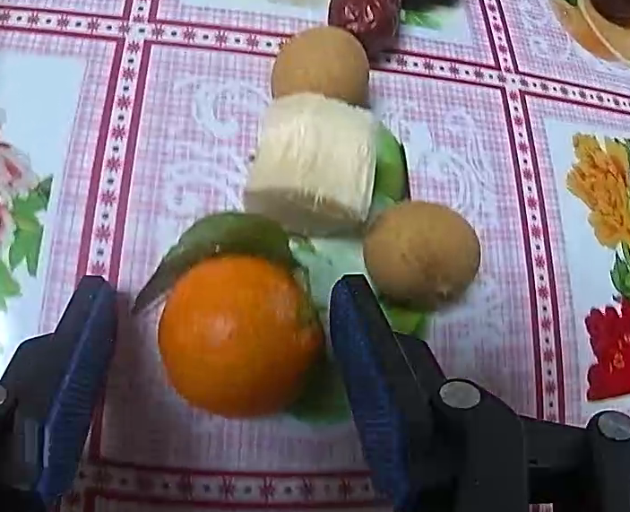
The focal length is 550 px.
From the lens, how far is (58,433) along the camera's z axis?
76mm

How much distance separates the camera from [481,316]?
0.148 meters

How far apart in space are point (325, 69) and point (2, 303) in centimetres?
9.9

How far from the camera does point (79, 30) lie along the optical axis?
0.456ft

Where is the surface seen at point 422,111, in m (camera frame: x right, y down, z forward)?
(0.033, -0.042, 0.161)

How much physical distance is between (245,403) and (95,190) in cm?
6.6

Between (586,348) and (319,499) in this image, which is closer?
(319,499)

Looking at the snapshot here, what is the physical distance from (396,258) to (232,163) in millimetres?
50

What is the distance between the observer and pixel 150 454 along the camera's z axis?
0.389 ft

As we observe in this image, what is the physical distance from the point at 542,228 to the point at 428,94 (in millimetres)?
55

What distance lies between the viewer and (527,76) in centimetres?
17.7

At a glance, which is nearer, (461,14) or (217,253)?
(217,253)

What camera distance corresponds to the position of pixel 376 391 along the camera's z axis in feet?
0.301

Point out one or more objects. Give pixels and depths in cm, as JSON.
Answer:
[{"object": "orange", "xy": [241, 334], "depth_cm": 10.1}]

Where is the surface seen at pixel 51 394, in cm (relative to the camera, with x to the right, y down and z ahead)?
(-4.0, 2.4, 7.9)

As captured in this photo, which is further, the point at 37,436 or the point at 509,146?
the point at 509,146

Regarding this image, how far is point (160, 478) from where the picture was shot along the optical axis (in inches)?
4.63

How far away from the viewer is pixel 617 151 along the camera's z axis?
0.179m
